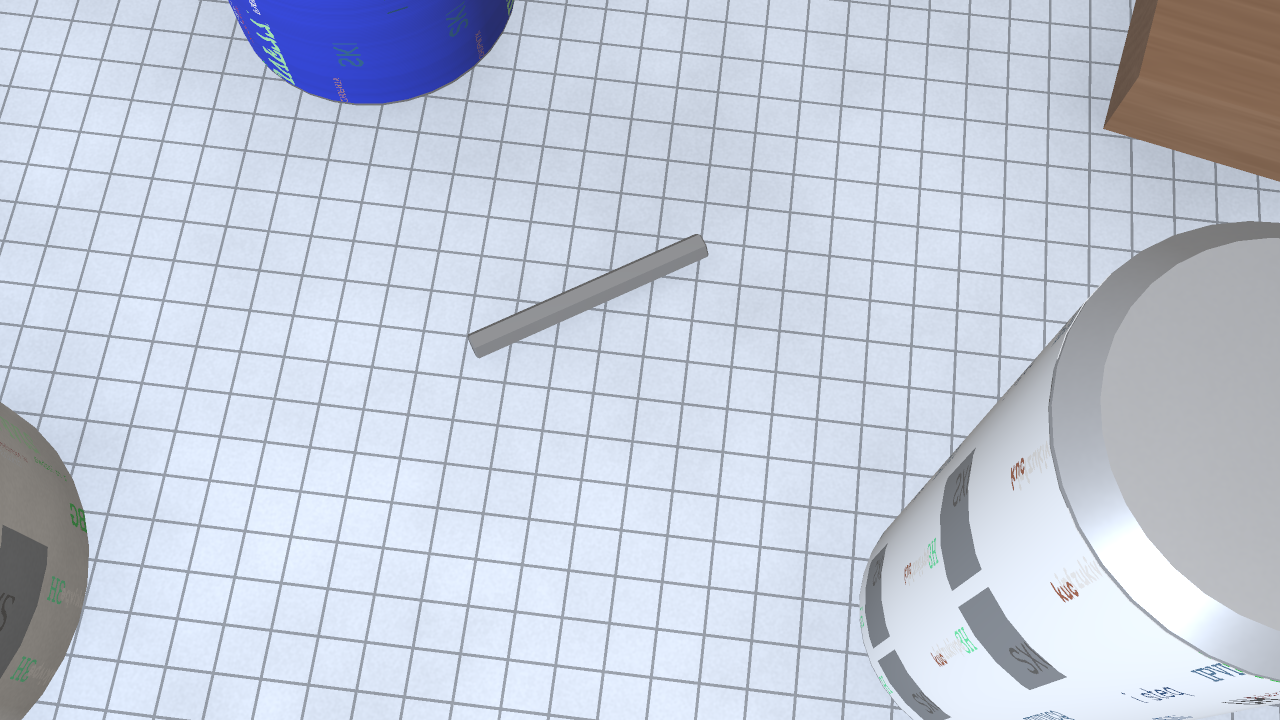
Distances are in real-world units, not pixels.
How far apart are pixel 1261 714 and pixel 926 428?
3.38 inches

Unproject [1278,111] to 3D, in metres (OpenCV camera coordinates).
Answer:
(0.136, -0.053, 0.282)

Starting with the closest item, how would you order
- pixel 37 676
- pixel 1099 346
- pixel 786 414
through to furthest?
pixel 1099 346 → pixel 37 676 → pixel 786 414

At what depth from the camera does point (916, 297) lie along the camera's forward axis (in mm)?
291

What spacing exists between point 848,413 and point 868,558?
0.031 meters

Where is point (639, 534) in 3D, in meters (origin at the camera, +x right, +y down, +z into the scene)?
(0.000, 0.036, 0.272)

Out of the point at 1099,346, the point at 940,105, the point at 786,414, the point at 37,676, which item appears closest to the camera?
the point at 1099,346

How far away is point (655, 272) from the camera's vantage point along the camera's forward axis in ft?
0.943

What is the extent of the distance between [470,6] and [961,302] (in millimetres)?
125

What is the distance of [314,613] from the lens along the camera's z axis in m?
0.266

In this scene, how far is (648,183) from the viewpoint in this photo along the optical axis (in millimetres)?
300

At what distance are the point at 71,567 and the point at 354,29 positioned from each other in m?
0.121

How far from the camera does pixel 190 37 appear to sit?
0.311 metres

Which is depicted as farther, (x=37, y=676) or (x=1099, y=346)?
(x=37, y=676)

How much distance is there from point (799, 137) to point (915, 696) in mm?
130

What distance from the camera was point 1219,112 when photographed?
28.6 centimetres

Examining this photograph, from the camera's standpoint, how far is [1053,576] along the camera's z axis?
6.06 inches

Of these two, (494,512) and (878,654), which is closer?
(878,654)

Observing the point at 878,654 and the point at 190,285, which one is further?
the point at 190,285

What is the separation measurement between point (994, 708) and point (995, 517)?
0.184 feet

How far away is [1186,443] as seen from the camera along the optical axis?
0.141 meters

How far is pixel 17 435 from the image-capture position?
248 millimetres

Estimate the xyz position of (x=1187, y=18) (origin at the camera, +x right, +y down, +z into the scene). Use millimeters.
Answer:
(120, -75, 290)
